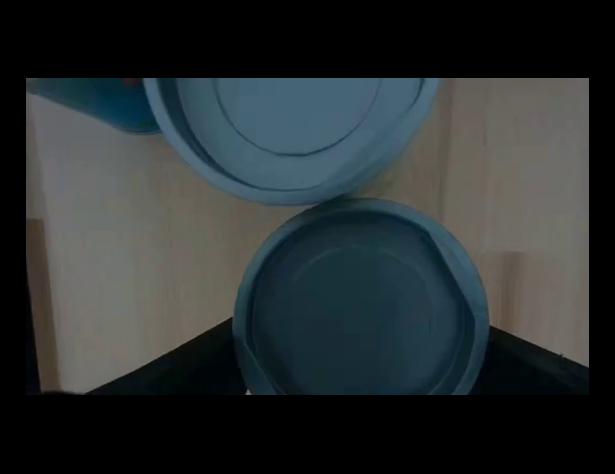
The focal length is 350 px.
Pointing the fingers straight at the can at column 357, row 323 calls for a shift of 0.2 cm to the left and 0.9 cm up.
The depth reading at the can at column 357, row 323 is 9.6 cm.
